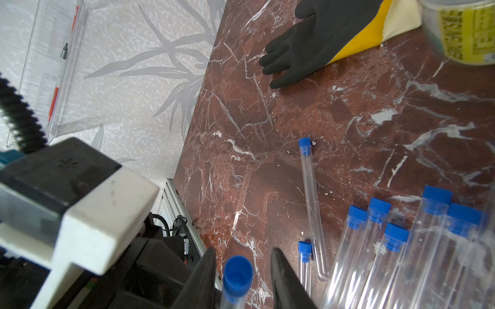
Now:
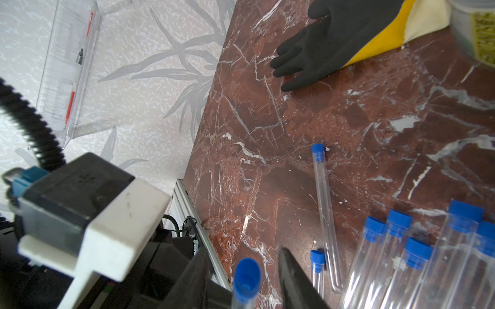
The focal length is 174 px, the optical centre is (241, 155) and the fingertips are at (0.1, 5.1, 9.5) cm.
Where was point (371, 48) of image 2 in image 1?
[352, 46]
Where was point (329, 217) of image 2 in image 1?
[315, 208]
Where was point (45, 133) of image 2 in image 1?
[26, 115]
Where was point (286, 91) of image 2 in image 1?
[274, 88]
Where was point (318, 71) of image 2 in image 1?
[305, 68]
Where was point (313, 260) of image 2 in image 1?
[301, 251]
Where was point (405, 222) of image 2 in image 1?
[385, 208]
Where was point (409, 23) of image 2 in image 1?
[387, 23]
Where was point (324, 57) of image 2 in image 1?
[310, 55]
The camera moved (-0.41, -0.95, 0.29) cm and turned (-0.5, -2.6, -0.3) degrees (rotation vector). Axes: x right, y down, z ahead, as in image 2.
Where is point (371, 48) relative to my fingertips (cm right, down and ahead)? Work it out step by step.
Same point in image 1: (352, 46)
Lens distortion: small
Without the rotation = (352, 46) rotated by (0.5, 2.6, 0.3) degrees = (365, 41)
Parallax in y = 41 - 48 = -7 px, too small to triangulate
Depth ≈ 19.5 cm
Right of the camera ≈ 14.6 cm
Down from the camera ≈ -11.2 cm
From the fingertips = (right, down, depth) - fingertips = (14.6, -11.2, 19.5) - (0.1, 5.1, 9.5) = (14.5, -16.3, 10.0) cm
Between the fingers? no
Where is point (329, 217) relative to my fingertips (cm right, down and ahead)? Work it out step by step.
Same point in image 1: (315, 208)
Lens distortion: small
Without the rotation = (315, 208) rotated by (0.5, 2.6, 0.3) degrees = (324, 208)
Parallax in y = 208 - 217 = -9 px, too small to triangulate
Depth ≈ 20.7 cm
Right of the camera ≈ 10.5 cm
Down from the camera ≈ 6.9 cm
From the fingertips = (right, down, depth) - fingertips = (10.5, 6.9, 20.7) - (0.1, 5.1, 9.5) = (10.4, 1.8, 11.2) cm
Between the fingers? no
